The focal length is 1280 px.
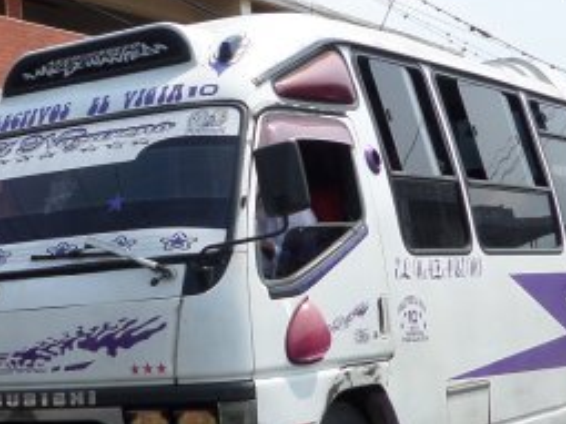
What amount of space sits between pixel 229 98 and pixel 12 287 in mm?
1338

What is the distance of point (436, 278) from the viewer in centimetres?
702

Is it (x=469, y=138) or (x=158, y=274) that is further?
(x=469, y=138)

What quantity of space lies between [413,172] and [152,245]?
1.96m

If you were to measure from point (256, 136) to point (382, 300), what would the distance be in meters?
1.13

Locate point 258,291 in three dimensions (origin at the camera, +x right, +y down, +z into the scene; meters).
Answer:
(-0.11, 0.35, 5.57)

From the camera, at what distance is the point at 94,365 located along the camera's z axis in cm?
556

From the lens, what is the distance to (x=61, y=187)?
6.12 m

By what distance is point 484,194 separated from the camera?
26.0ft

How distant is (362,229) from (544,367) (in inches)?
98.8

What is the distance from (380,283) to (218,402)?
1379 mm

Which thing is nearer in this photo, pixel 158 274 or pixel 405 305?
pixel 158 274

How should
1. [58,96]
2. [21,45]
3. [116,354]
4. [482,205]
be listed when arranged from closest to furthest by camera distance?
1. [116,354]
2. [58,96]
3. [482,205]
4. [21,45]

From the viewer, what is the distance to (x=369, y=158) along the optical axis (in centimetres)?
661

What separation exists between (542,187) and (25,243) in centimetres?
413

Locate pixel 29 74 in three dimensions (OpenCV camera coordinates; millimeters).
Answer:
(-1370, -745, 6900)

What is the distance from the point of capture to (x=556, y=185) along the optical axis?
907cm

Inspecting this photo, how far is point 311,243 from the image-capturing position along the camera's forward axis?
600 centimetres

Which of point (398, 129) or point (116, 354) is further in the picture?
point (398, 129)

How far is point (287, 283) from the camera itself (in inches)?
228

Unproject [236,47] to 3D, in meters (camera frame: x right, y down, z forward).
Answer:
(-0.23, -0.80, 6.23)

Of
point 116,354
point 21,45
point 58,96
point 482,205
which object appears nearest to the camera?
point 116,354

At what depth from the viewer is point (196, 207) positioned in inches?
226
